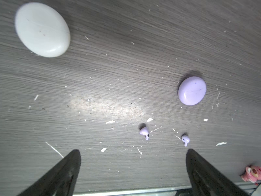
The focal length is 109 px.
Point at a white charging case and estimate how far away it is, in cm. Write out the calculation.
Location: (42, 29)
Opposite edges: (25, 46), (58, 13)
Span in pixels = √((58 - 25)² + (46 - 13)²) = 47 px
Actual span ≈ 4.9 cm
Distance from the camera = focal length · actual span / span in pixels = 109 · 4.9 / 47 = 11.4 cm
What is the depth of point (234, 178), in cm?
38.4
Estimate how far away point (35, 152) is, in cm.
18.4
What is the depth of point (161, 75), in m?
0.18
